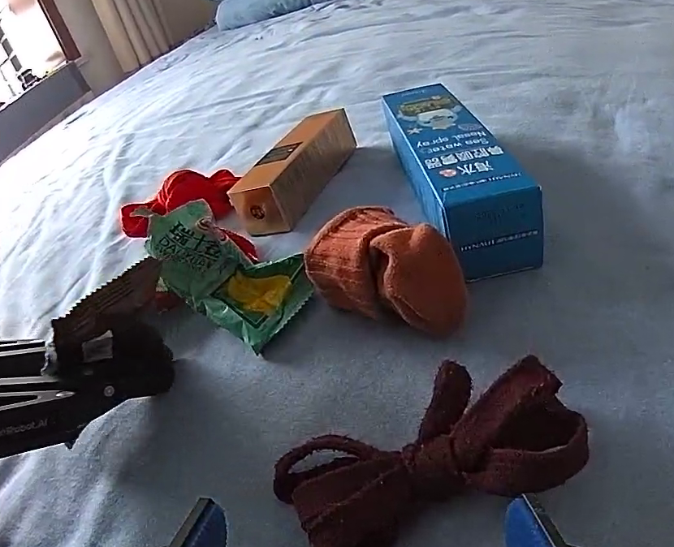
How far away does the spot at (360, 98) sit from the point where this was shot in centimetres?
Approx. 50.8cm.
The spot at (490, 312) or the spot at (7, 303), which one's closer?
The spot at (490, 312).
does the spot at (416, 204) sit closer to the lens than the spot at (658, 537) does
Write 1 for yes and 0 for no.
0
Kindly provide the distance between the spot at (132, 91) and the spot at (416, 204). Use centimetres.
Approx. 128.3cm.
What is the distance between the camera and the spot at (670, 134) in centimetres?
Approx. 30.4cm.
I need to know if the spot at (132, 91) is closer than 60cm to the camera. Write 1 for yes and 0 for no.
0
